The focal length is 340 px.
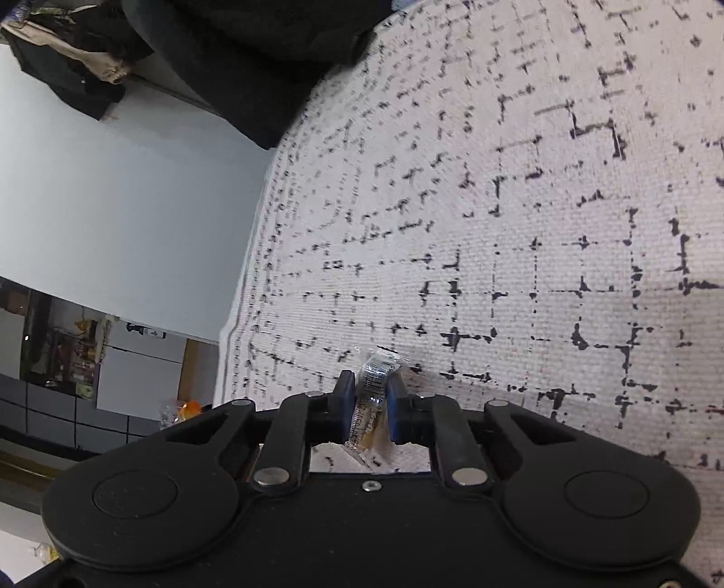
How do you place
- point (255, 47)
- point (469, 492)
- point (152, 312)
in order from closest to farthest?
point (469, 492) < point (255, 47) < point (152, 312)

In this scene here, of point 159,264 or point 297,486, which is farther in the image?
point 159,264

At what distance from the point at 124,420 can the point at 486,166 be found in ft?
10.388

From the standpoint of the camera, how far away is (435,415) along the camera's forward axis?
8.8 centimetres

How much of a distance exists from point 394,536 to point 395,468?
12.6cm

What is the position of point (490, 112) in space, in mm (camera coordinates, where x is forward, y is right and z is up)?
(164, 68, 106)

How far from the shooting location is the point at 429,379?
16.5cm

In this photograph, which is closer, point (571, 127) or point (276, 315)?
point (571, 127)

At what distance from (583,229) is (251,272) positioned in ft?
1.173

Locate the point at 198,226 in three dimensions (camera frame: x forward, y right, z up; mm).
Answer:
(1179, -675, 280)

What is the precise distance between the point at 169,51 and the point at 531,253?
17.82 inches

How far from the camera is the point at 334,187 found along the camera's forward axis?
277 millimetres

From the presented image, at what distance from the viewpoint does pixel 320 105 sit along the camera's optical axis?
1.154 feet

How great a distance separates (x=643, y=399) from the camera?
82 mm

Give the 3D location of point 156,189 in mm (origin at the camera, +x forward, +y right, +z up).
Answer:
(1055, -822, 416)

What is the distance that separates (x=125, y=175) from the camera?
963mm

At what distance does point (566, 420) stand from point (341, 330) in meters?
0.158

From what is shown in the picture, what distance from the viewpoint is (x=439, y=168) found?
0.186 metres

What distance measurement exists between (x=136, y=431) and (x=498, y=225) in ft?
10.458

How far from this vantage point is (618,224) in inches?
4.02

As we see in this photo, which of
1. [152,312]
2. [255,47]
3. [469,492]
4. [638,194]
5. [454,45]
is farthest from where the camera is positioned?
[152,312]

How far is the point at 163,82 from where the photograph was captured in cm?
95.7

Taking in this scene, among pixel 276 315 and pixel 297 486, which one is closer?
pixel 297 486
